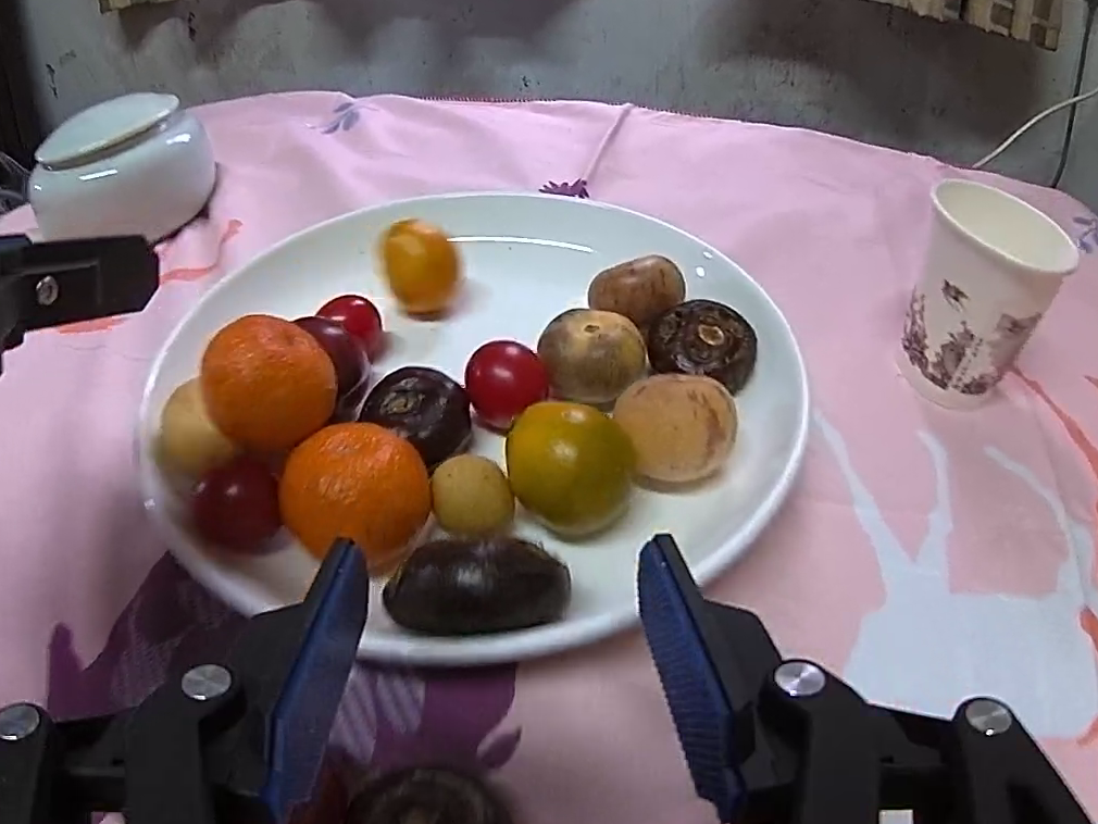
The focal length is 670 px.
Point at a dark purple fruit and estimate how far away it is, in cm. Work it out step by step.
Location: (424, 406)
Opposite edges: (380, 381), (467, 443)
Size in pixels = sqrt((467 - 380)^2 + (443 - 381)^2) = 107 px
Physical size: about 3.9 cm
Depth = focal length * physical size / size in pixels = 670 * 3.9 / 107 = 24.4 cm
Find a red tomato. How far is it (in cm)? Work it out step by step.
Location: (502, 376)
Opposite edges: (473, 404), (535, 354)
Size in pixels = sqrt((535 - 473)^2 + (404 - 354)^2) = 80 px
Physical size: about 2.8 cm
Depth = focal length * physical size / size in pixels = 670 * 2.8 / 80 = 23.4 cm
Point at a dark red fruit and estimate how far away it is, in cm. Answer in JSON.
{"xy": [237, 514], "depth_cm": 19.2}
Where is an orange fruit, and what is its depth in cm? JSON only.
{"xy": [267, 376], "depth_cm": 19.1}
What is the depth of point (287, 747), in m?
0.072
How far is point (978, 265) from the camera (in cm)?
20.3
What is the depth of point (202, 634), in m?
0.189
